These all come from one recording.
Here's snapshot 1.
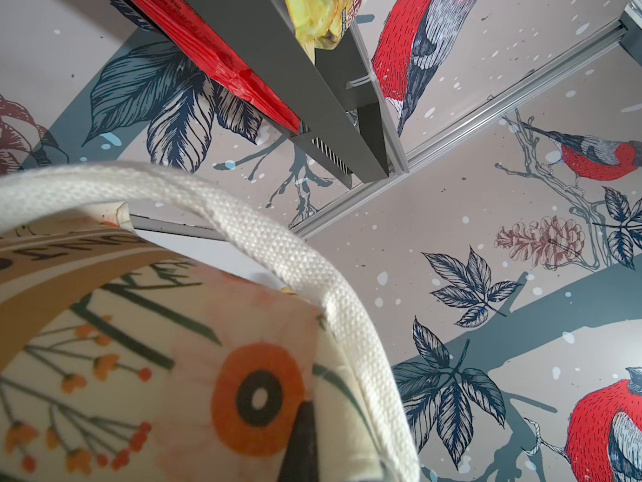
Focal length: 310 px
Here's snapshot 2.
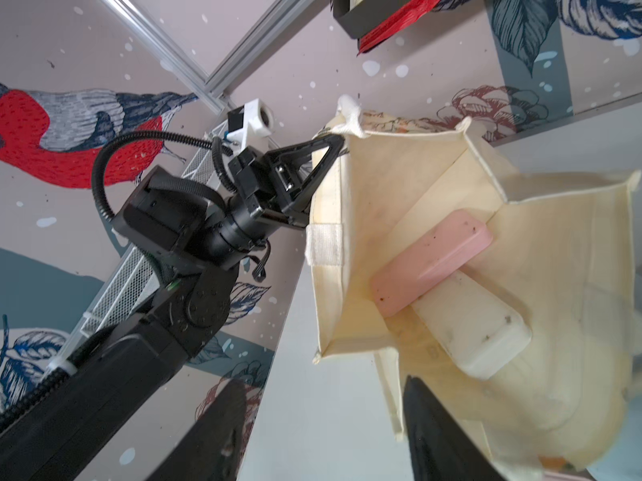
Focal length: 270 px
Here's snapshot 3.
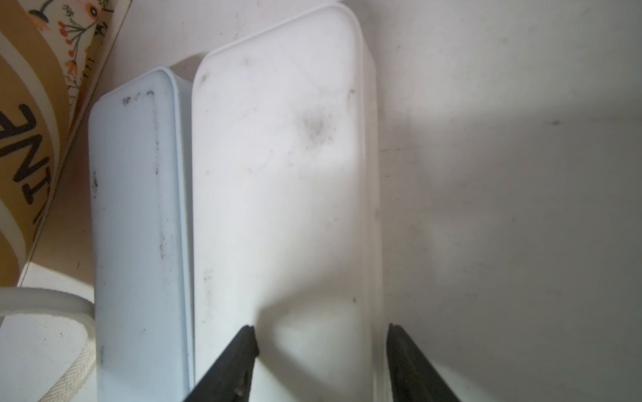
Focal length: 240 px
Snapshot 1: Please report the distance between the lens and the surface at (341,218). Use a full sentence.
The surface at (341,218) lies at roughly 0.939 m from the camera.
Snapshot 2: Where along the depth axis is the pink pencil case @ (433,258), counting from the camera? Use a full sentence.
As far as I can tell, the pink pencil case @ (433,258) is 0.327 m from the camera.
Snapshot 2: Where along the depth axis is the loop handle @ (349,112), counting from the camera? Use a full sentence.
From the lens, the loop handle @ (349,112) is about 0.243 m away.
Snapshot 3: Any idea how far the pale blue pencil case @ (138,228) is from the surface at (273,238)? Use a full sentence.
The 3D distance between the pale blue pencil case @ (138,228) and the surface at (273,238) comes to 0.097 m.
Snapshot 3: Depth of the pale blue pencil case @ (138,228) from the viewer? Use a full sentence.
The photo places the pale blue pencil case @ (138,228) at a depth of 0.142 m.
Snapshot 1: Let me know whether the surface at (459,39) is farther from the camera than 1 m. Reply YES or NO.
NO.
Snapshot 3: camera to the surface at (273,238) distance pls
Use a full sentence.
The distance from the camera to the surface at (273,238) is 0.100 m.
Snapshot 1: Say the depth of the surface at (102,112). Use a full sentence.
Relative to the camera, the surface at (102,112) sits at a depth of 0.365 m.
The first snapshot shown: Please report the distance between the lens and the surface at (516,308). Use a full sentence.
Measured from the camera, the surface at (516,308) is 0.739 m away.
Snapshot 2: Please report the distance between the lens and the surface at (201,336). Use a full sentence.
The surface at (201,336) lies at roughly 0.273 m from the camera.
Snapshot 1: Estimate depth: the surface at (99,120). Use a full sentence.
The surface at (99,120) has a depth from the camera of 0.372 m.
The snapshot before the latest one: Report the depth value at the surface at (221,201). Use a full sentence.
The camera's distance to the surface at (221,201) comes out to 0.272 m.
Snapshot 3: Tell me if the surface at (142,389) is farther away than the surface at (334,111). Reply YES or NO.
YES.
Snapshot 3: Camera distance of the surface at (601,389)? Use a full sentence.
The range from the camera to the surface at (601,389) is 0.080 m.
